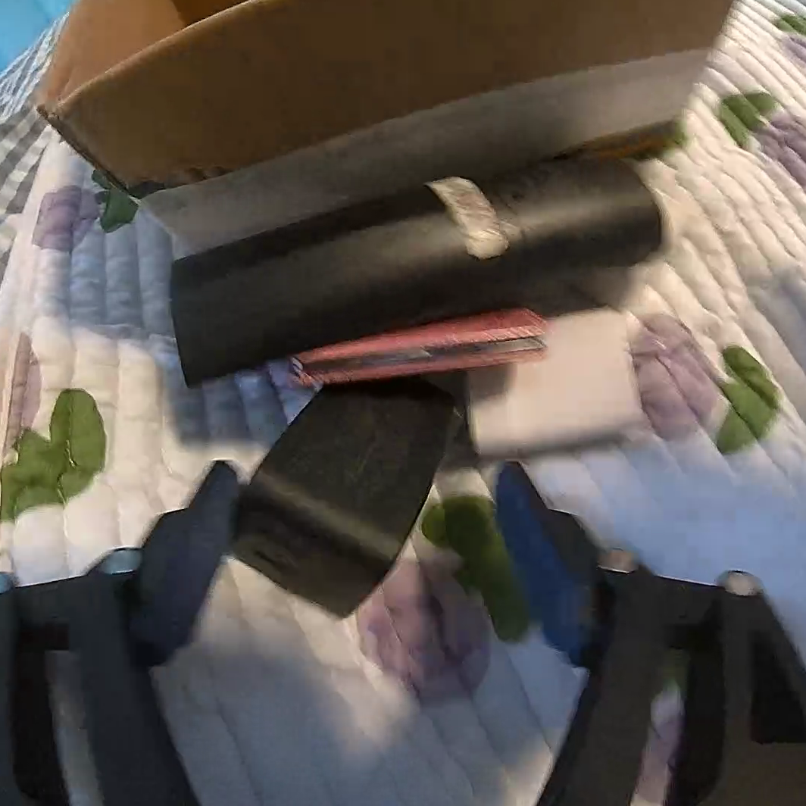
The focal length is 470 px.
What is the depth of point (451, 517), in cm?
12.8
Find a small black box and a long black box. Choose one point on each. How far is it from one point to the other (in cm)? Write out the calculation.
Small black box: at (347, 481), depth ≈ 10.2 cm
Long black box: at (414, 266), depth ≈ 10.7 cm
Gap in the image plane ≈ 5.1 cm
Depth gap = 10.7 − 10.2 = 0.5 cm
Straight-line distance = √(gap in the image plane² + depth gap²) = √(5.1² + 0.5²) = 5.1 cm
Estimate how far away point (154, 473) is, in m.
0.118
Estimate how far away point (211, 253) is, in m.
0.116
